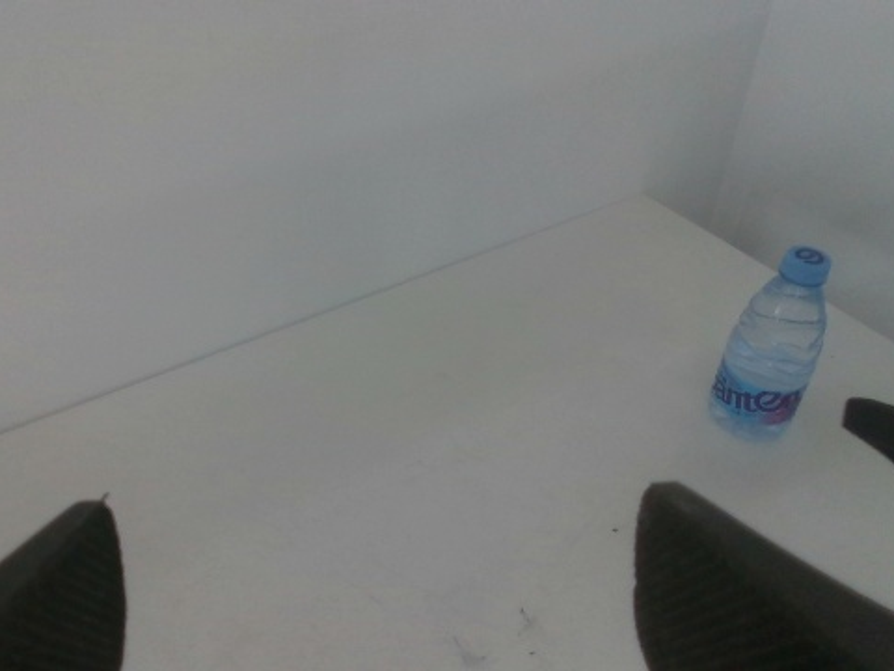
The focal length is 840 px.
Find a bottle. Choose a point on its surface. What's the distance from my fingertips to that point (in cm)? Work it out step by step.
Where the fingertips would meet: pixel (389, 543), depth ≈ 11.9 cm
Bottle: pixel (773, 345), depth ≈ 61.1 cm
Ahead = object depth − fingertip depth = 61.1 − 11.9 = 49.2 cm
Right of the fingertips ≈ 29.3 cm
Down from the fingertips ≈ -2.5 cm
Distance = √(ahead² + right² + down²) = √(49.2² + 29.3² + (-2.5)²) = 57.3 cm
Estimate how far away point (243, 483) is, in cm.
66.4
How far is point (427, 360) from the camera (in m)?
0.76
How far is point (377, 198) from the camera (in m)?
0.77
